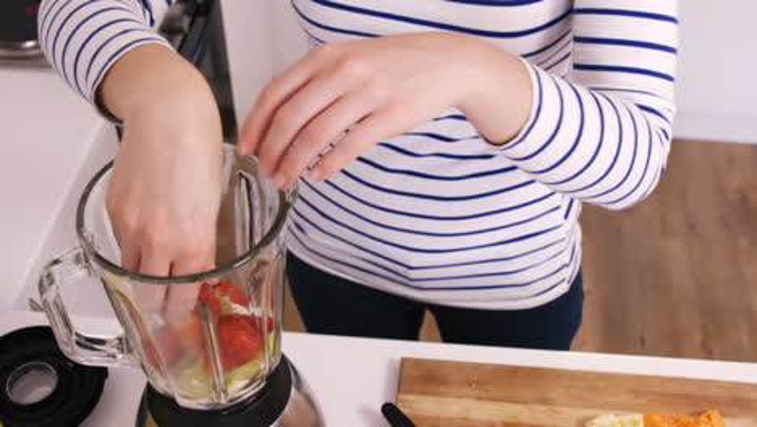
width across the strawberry at (238,340) (cm) = 3.1
the strawberry at (238,340) z-depth (cm) = 94.4
the blender pitcher handle at (63,321) depth value (cm) = 94.2
depth reading for the black pants (cm) = 135.5
